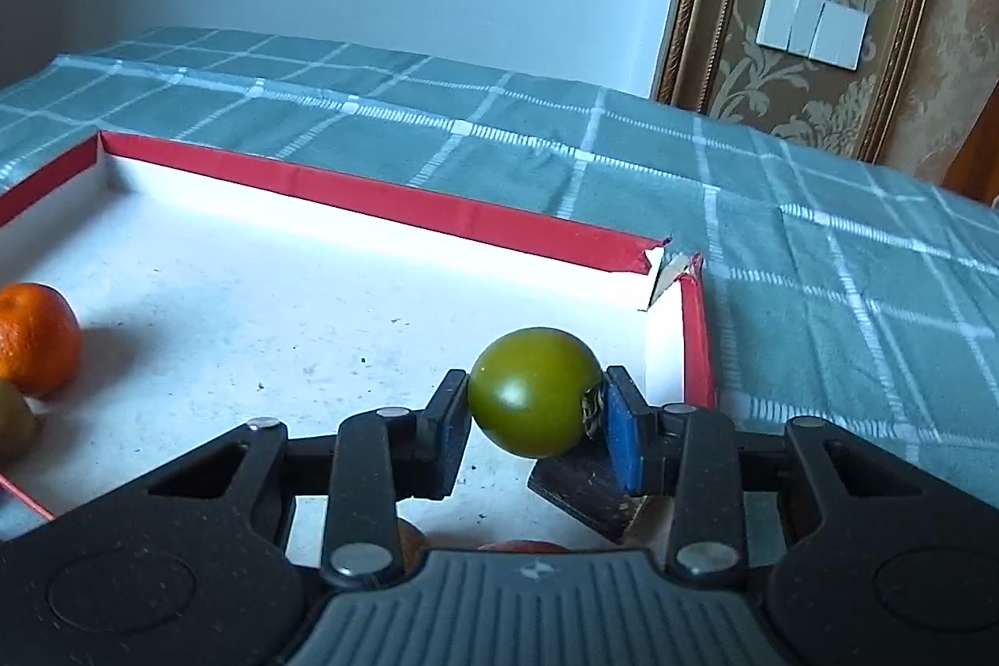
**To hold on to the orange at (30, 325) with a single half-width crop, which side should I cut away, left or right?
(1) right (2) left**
1

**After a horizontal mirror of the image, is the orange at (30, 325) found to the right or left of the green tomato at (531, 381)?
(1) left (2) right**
2

